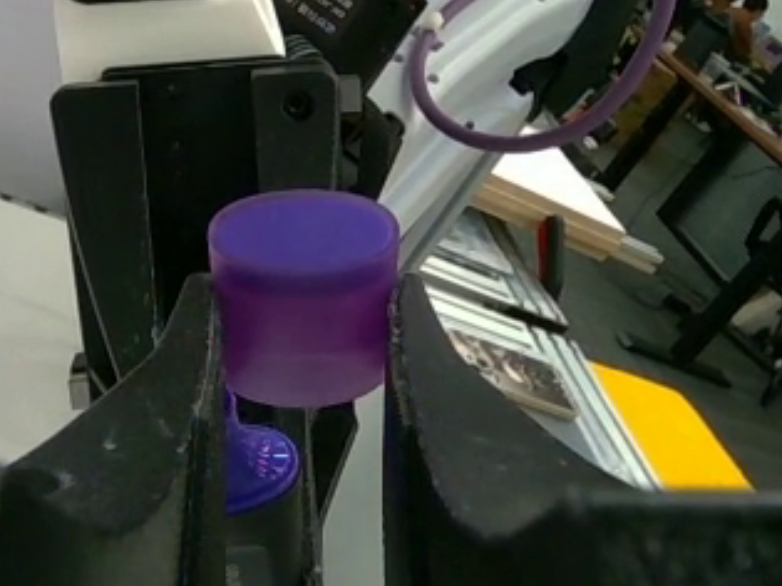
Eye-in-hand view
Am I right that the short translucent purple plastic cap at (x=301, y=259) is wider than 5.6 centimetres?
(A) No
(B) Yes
A
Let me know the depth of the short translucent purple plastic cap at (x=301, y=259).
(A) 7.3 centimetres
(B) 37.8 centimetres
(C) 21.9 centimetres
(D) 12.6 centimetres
D
